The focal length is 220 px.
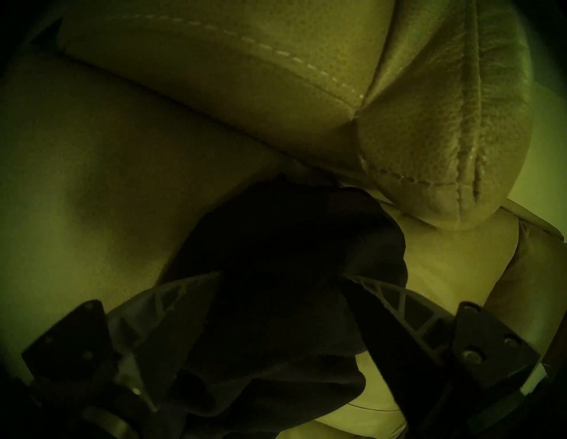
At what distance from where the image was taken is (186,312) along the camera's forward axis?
0.08 m

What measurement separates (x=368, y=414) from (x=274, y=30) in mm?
684

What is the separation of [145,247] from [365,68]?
0.13m

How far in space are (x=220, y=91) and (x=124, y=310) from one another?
0.294ft

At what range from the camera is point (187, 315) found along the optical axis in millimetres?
83

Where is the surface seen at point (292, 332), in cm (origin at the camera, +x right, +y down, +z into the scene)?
(0.5, 5.5, 10.0)

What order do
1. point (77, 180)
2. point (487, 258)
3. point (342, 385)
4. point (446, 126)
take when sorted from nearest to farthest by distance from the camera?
point (446, 126) → point (77, 180) → point (342, 385) → point (487, 258)

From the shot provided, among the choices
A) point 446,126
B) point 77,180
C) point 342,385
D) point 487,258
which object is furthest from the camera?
point 487,258

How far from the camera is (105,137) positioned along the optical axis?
0.09 m

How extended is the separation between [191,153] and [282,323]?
105 millimetres

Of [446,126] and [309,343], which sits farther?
[309,343]

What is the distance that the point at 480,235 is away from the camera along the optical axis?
36.5cm

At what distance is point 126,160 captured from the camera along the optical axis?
9.8cm

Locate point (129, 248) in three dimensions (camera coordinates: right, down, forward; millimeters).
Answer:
(-84, 16, 109)

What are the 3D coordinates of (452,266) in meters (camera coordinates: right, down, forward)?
(0.323, 0.092, 0.368)

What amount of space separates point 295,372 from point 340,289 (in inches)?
1.89

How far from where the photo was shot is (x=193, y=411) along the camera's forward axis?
9.0cm

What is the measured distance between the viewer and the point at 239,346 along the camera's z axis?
95 mm

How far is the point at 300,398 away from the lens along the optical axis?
0.11 m

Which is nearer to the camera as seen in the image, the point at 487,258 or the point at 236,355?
the point at 236,355

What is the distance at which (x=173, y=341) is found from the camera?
0.240ft

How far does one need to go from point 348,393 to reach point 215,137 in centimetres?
18.6

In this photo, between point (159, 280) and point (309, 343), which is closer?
point (309, 343)
